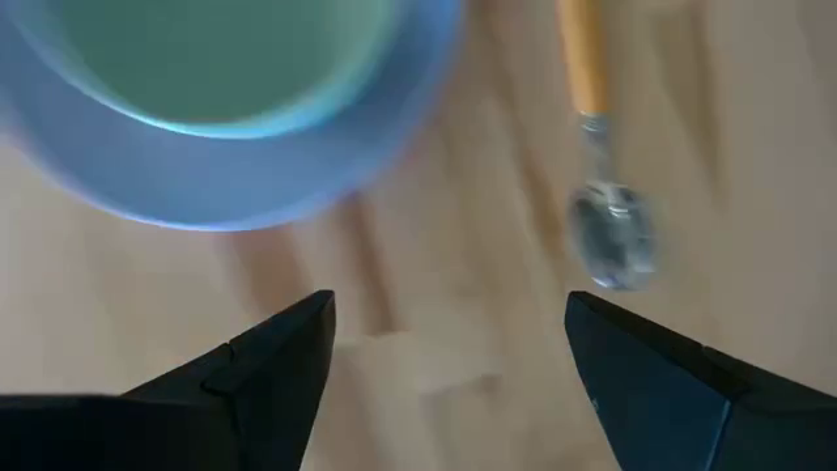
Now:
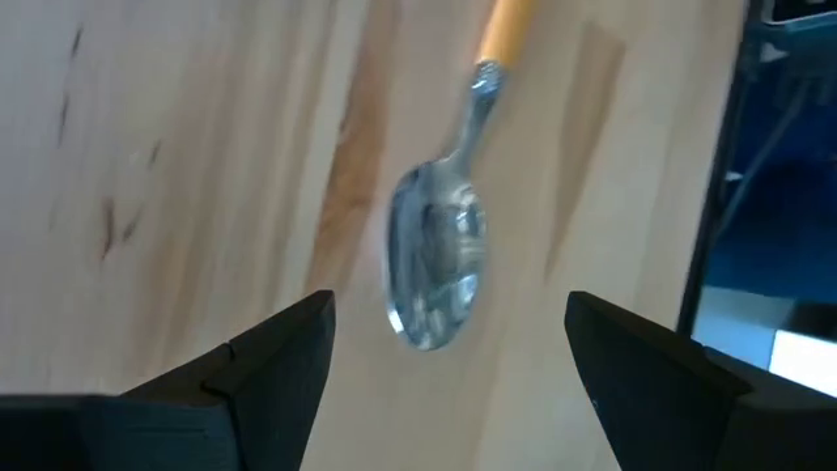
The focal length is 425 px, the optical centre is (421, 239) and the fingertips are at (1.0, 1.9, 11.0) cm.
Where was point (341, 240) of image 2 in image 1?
[557, 251]
